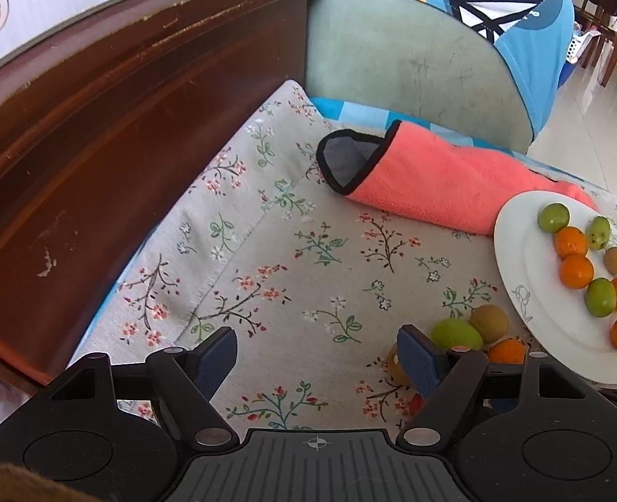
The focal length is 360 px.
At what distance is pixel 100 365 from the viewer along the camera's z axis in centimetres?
8.5

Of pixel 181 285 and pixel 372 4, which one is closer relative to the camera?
pixel 181 285

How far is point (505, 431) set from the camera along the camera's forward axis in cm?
5.5

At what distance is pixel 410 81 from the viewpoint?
395mm

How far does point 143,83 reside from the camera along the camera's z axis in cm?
18.5

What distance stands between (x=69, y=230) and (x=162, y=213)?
0.086 metres

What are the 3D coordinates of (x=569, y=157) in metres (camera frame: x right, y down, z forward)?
(0.909, -0.325, 0.970)

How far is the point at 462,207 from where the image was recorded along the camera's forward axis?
28.6 centimetres

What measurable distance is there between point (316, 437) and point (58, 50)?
192 mm

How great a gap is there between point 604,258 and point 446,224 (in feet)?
0.589

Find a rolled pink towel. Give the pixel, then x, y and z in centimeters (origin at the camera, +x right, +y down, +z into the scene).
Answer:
[438,184], at (11.2, -5.7, 29.2)

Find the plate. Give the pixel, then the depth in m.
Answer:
(524,261), 0.262 m

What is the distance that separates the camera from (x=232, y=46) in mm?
254

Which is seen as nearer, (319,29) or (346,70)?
(319,29)

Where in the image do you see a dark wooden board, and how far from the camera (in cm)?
(103, 132), 17.3 cm

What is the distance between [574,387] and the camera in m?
0.063

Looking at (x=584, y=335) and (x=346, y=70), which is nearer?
(x=584, y=335)

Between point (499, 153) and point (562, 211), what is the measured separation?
98 millimetres

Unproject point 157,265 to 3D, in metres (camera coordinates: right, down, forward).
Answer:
(-0.101, 0.010, 0.224)

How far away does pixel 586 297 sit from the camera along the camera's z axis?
9.18 inches
